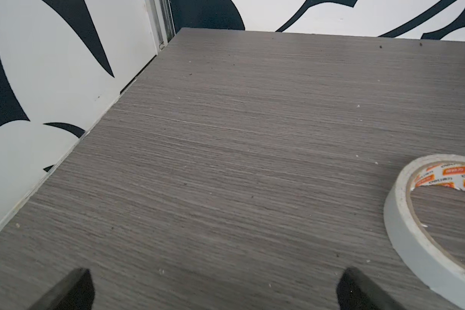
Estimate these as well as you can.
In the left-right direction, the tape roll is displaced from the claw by 5.0 inches right.
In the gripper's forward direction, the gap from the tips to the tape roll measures 1.2 inches.
